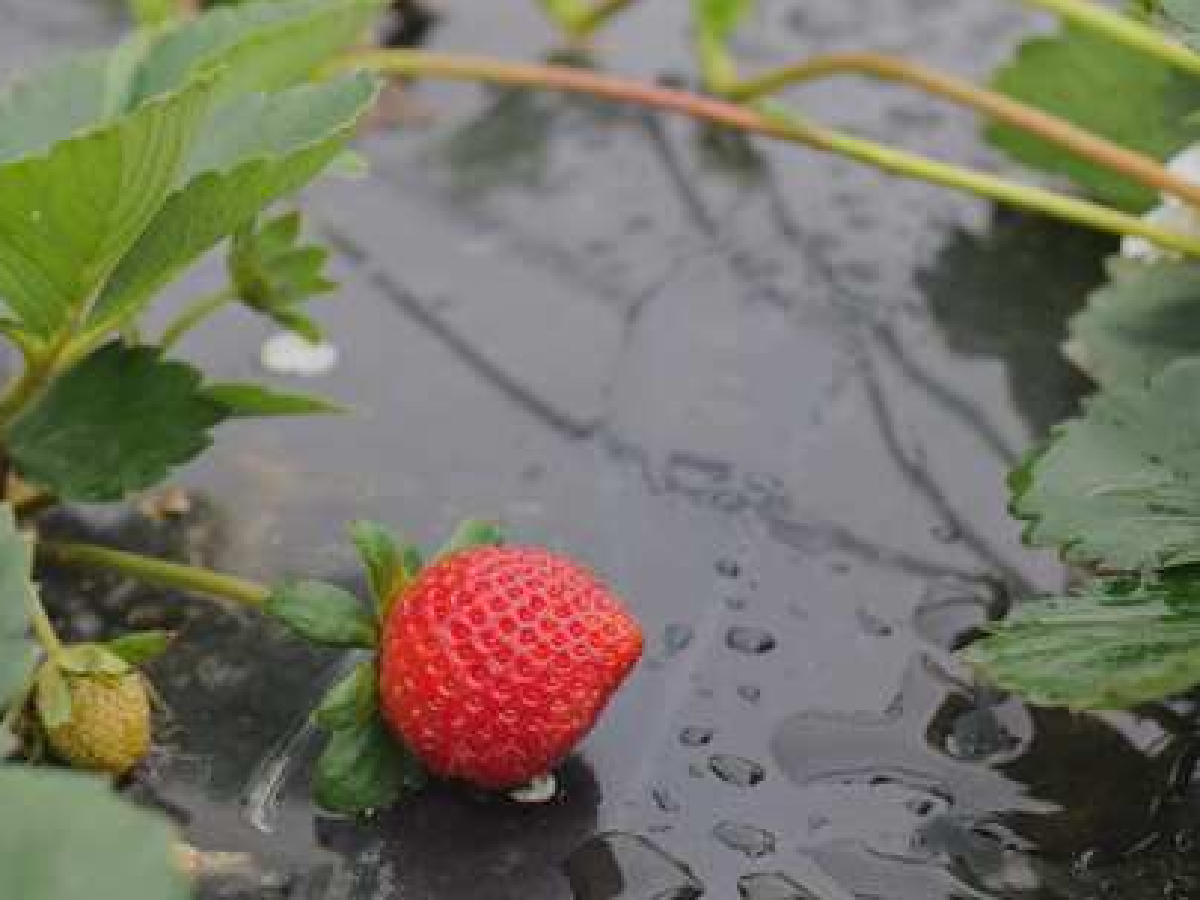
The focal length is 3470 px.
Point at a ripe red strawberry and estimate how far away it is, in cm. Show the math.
Pixel: (500, 663)
Opposite edges: (393, 726), (613, 598)
Apparent span = √((613 − 393)² + (726 − 598)²) = 255 px
Physical span ≈ 3.5 cm
Depth = focal length × physical span / apparent span = 3470 × 3.5 / 255 = 47.6 cm
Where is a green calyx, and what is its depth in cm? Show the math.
Pixel: (357, 693)
Opposite edges: (343, 812), (381, 524)
Apparent span = √((381 − 343)² + (812 − 524)²) = 290 px
Physical span ≈ 4.1 cm
Depth = focal length × physical span / apparent span = 3470 × 4.1 / 290 = 49.1 cm
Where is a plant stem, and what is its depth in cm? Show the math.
Pixel: (158, 571)
Opposite edges: (37, 545), (268, 595)
Apparent span = √((268 − 37)² + (595 − 545)²) = 236 px
Physical span ≈ 3.5 cm
Depth = focal length × physical span / apparent span = 3470 × 3.5 / 236 = 51.5 cm
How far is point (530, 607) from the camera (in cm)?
48.0
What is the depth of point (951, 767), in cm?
50.2
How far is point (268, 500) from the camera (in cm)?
56.3
